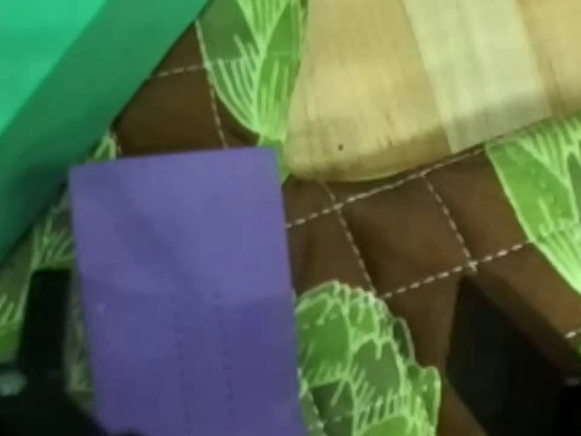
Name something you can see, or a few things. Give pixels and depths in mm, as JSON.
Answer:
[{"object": "purple block", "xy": [187, 308], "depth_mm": 156}, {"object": "brown quilted mitt", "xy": [396, 229], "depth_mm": 202}]

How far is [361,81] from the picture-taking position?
0.227 meters

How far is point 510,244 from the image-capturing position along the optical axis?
201 millimetres

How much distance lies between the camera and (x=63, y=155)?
181mm

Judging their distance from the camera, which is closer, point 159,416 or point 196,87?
point 159,416

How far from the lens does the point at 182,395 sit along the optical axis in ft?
0.509

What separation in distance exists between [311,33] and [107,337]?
0.104m

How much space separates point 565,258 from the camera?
201 millimetres

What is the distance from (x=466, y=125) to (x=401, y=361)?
0.214ft

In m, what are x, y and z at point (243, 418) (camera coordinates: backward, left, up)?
(-0.157, 0.008, -0.035)

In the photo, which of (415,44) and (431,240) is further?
(415,44)

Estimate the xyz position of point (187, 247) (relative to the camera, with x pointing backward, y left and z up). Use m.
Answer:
(-0.156, 0.018, -0.005)

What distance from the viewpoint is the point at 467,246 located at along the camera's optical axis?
20.1 centimetres

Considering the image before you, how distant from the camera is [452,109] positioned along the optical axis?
0.231 meters

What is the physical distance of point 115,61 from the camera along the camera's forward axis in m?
0.176

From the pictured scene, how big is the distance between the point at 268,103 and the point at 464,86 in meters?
0.055

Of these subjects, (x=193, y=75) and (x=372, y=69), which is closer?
(x=193, y=75)
